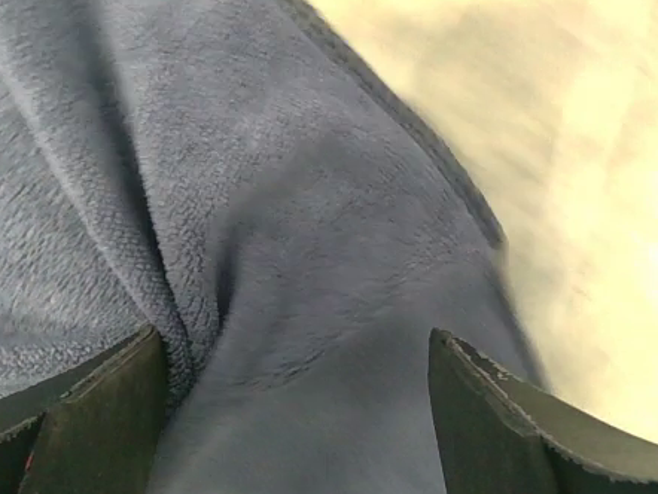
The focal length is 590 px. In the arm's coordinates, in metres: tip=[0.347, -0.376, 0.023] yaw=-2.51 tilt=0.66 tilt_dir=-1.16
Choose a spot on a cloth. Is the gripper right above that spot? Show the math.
Cloth: pixel (107, 139)
Going straight down, the gripper lands at: (297, 334)
Error right in the image: about -0.044 m
Error up in the image: about 0.050 m
Image right, in the arm's axes = (cos(yaw), sin(yaw)) = (cos(-2.51), sin(-2.51)) = (-0.807, -0.590)
Image up, in the arm's axes = (-sin(yaw), cos(yaw)) = (0.590, -0.807)
Move = error right * image right + error up * image up = -0.044 * (-0.807, -0.590) + 0.050 * (0.590, -0.807) = (0.065, -0.014) m
New position = tip + move = (0.347, -0.376) + (0.065, -0.014) = (0.412, -0.390) m
Distance to move = sqrt(0.065^2 + (-0.014)^2) = 0.066 m
Lined up (within 0.02 m)? 0.066 >= 0.02, so no
